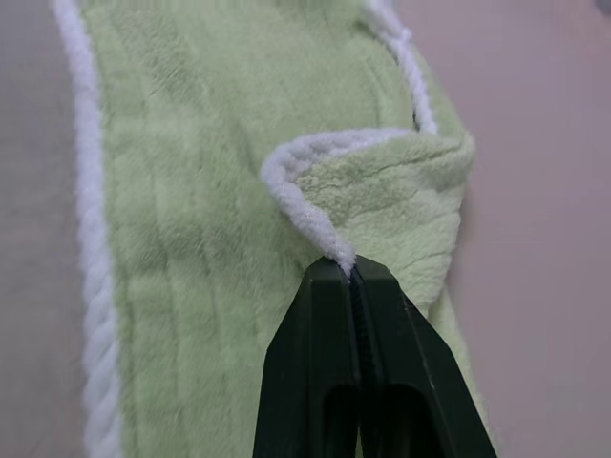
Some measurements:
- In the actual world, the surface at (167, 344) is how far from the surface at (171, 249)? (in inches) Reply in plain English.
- The Euclidean distance from the surface at (167, 344) to the surface at (171, 249) measures 1.0 inches.
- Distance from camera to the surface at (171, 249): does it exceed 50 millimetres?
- yes
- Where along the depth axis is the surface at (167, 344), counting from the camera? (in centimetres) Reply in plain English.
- The distance between the lens and the surface at (167, 344) is 9.0 centimetres.
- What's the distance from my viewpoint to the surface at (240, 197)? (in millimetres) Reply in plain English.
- The distance between the lens and the surface at (240, 197) is 105 millimetres.
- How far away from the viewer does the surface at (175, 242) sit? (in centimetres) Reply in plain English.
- Measured from the camera, the surface at (175, 242) is 10.0 centimetres away.
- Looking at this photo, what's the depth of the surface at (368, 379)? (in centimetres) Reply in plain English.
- Relative to the camera, the surface at (368, 379) sits at a depth of 6.2 centimetres.
